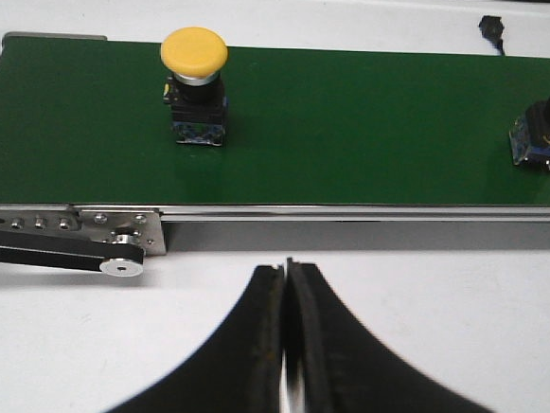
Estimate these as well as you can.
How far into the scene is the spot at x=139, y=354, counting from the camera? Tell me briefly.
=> Close to 31.8 cm.
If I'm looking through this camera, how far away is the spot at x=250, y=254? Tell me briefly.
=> Roughly 36.1 cm.
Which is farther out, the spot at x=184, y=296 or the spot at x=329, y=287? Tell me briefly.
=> The spot at x=184, y=296, it's more distant.
